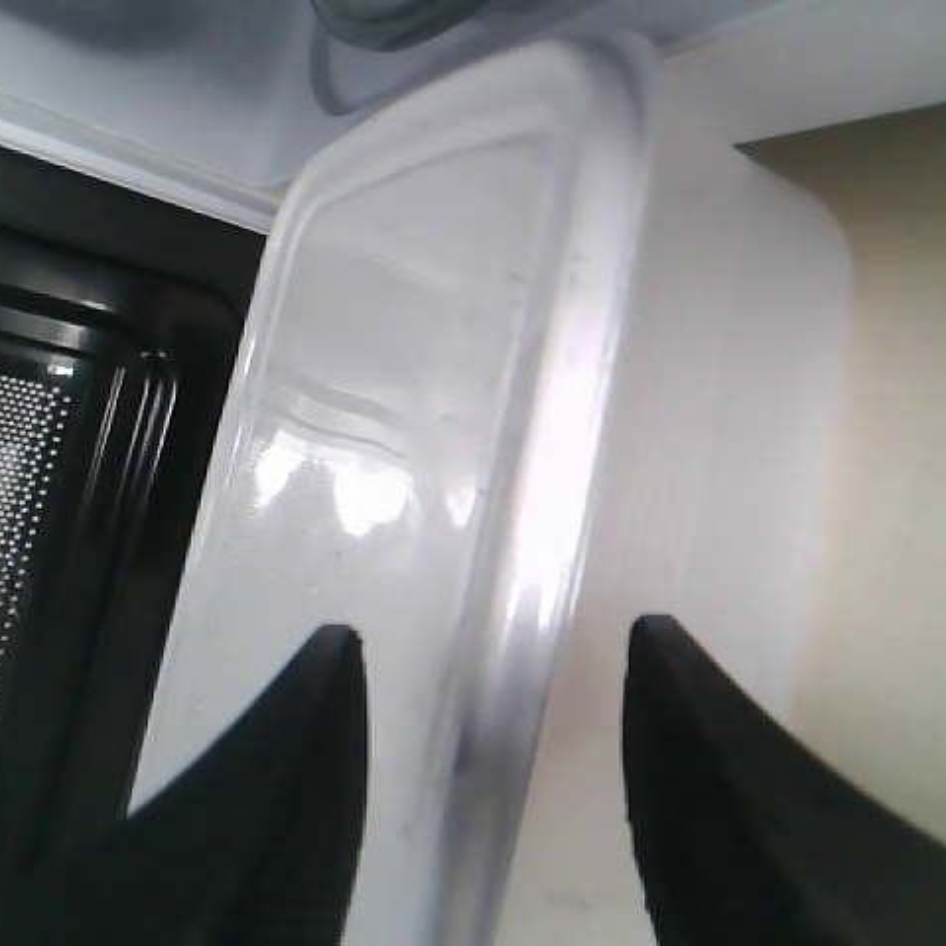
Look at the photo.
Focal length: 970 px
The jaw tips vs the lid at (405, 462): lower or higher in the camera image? lower
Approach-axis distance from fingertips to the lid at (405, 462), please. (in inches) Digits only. 2
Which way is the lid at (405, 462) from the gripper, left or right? left
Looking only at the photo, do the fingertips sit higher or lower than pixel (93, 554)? lower
